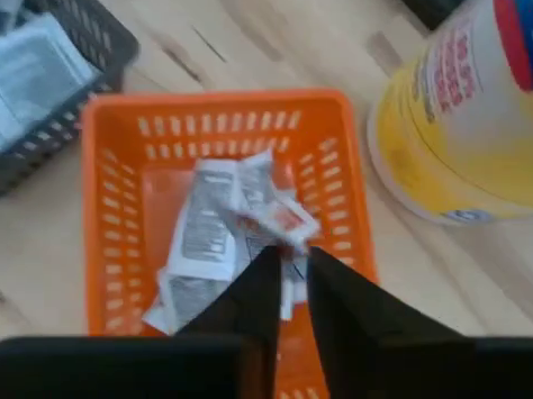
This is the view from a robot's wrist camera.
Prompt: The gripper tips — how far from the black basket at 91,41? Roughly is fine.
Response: about 6 inches

